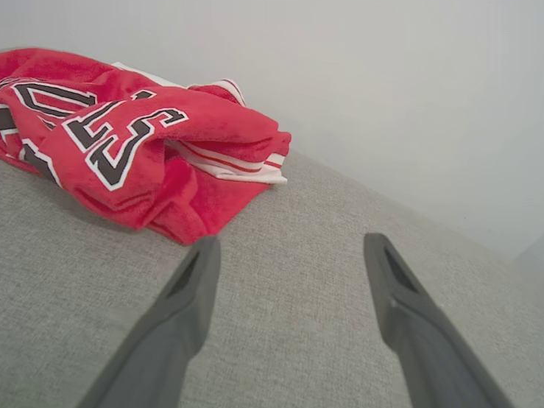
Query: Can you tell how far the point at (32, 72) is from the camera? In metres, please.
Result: Maybe 0.272 metres.
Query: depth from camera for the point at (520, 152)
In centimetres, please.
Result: The depth is 60.3 centimetres.
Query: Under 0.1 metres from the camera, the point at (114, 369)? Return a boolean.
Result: True
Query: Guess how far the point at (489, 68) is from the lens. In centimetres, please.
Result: Looks like 52.9 centimetres.
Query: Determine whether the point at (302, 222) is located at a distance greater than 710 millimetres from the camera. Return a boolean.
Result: False
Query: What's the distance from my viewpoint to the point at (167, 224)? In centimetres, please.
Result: Looks like 23.0 centimetres.
